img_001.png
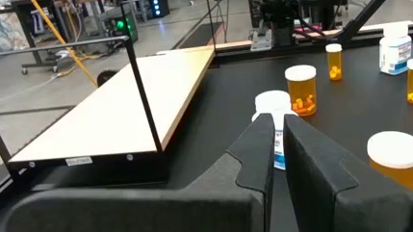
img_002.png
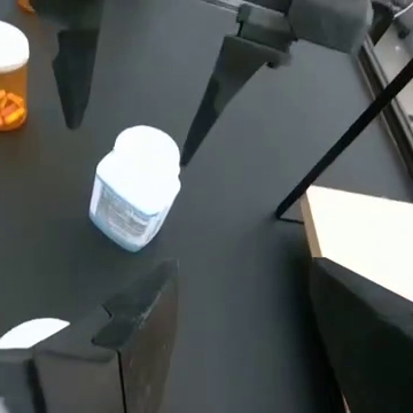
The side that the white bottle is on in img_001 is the right.
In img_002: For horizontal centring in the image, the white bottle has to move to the right.
